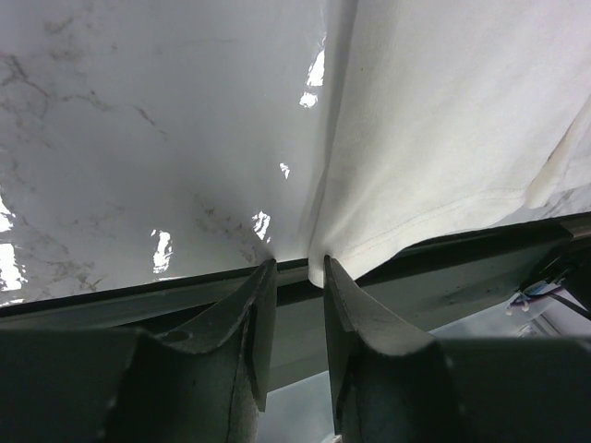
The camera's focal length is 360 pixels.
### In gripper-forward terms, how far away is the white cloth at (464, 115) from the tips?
Roughly 3.4 cm ahead of the tips.

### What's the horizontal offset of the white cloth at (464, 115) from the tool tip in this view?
Looks like 6.2 cm to the right.

